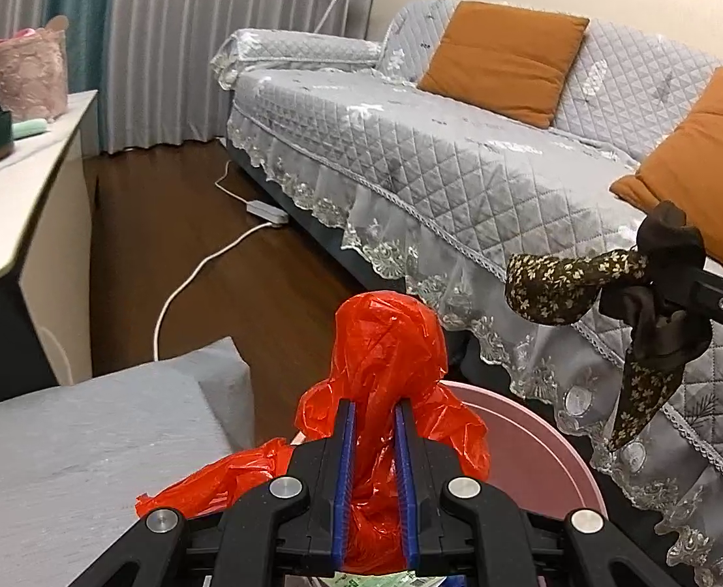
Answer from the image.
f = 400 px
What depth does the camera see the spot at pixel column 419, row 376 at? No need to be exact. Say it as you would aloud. Eleven centimetres
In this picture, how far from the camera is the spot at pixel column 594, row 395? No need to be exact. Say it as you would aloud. Forty-three centimetres
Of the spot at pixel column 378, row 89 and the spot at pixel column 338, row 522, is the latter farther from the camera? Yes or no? No
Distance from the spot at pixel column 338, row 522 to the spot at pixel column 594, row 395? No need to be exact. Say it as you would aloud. Forty-eight centimetres
